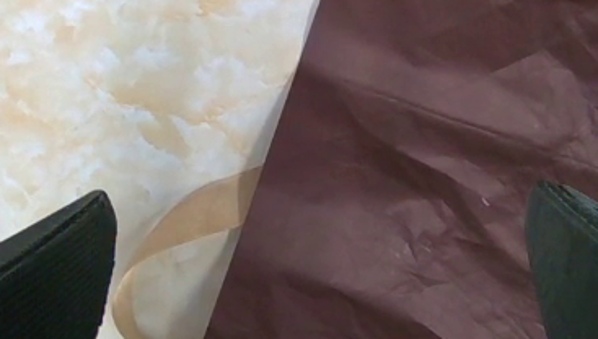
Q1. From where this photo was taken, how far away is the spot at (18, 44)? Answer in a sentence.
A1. It's roughly 35.8 cm from the lens.

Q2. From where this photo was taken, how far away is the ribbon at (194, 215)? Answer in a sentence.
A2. It's roughly 35.0 cm from the lens.

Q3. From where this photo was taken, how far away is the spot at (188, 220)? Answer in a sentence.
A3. It's roughly 34.9 cm from the lens.

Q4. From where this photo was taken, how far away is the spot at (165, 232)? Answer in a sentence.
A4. It's roughly 34.8 cm from the lens.

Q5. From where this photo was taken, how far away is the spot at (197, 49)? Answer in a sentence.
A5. It's roughly 36.1 cm from the lens.

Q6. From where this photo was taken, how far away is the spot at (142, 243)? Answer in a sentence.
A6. It's roughly 34.8 cm from the lens.

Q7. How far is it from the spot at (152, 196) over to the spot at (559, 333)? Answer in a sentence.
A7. That's roughly 25.3 cm.

